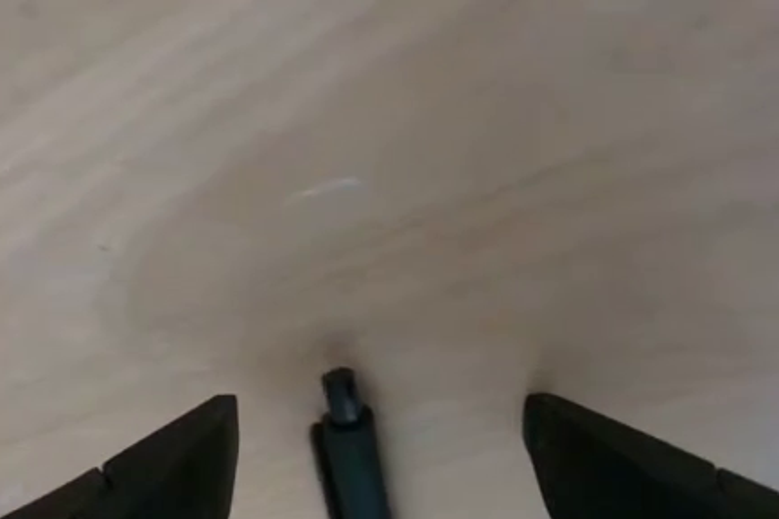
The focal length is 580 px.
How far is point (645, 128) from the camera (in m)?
0.081
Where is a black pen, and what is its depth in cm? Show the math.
Position in the image: (358, 487)
Edge pixels: (327, 510), (388, 501)
Span in pixels = sqrt((388 - 327)^2 + (510 - 501)^2) = 62 px
True span: about 1.3 cm
Depth = focal length * true span / span in pixels = 580 * 1.3 / 62 = 12.2 cm
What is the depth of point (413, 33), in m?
0.079
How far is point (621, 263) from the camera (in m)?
0.090
